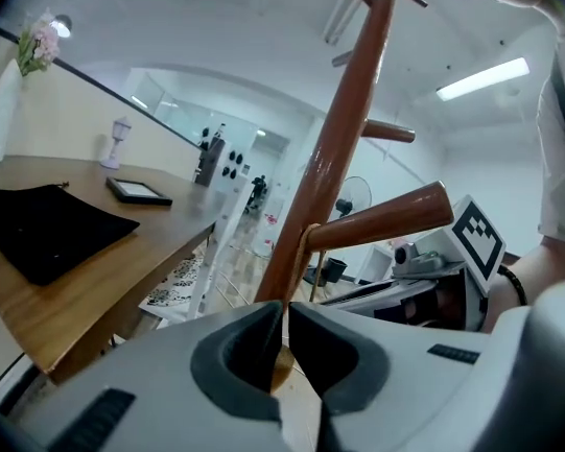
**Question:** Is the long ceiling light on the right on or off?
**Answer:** On

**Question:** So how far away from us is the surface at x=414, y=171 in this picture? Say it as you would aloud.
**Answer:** Two hundred seventeen centimetres

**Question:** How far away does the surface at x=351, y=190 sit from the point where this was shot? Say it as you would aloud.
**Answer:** One hundred eighty-nine centimetres

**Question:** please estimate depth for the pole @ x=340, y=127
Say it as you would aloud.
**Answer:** Eleven centimetres

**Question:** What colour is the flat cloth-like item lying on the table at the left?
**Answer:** black

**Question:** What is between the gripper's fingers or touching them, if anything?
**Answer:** a brown wooden pole

